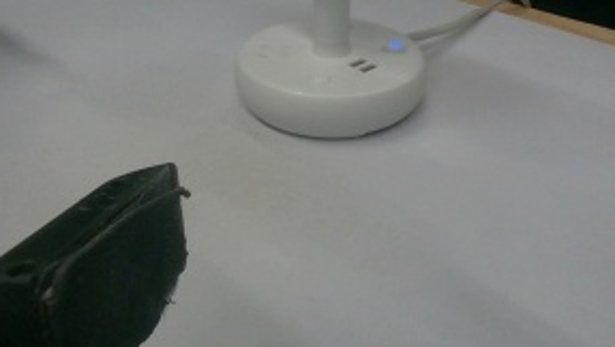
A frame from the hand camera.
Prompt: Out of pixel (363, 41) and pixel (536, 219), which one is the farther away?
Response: pixel (363, 41)

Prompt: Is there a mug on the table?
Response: No, there's no mug.

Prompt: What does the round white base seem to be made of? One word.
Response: Plastic

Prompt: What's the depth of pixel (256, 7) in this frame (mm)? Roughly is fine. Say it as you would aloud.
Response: four hundred twenty-six millimetres

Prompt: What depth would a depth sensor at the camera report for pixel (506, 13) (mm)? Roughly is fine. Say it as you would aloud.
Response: four hundred fifty-six millimetres

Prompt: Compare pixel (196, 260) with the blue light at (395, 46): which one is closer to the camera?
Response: pixel (196, 260)

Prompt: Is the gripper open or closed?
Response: I can't tell, since only one dark finger-like part is in view.

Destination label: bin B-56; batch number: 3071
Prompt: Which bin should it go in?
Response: Bin B-56

